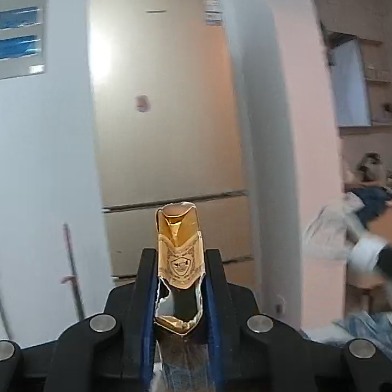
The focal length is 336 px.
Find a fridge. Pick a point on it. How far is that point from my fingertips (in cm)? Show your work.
Where the fingertips would meet: pixel (179, 259), depth ≈ 13.1 cm
Fridge: pixel (169, 142), depth ≈ 115.7 cm
Ahead = object depth - fingertip depth = 115.7 - 13.1 = 102.6 cm
Right of the fingertips ≈ -3.4 cm
Down from the fingertips ≈ -13.5 cm
Straight-line distance = √(ahead² + right² + down²) = √(102.6² + (-3.4)² + (-13.5)²) = 103.5 cm
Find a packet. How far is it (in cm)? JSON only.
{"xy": [179, 262], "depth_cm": 10.0}
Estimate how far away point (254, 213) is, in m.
1.751
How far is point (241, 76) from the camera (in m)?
1.754
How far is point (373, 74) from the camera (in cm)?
184.7
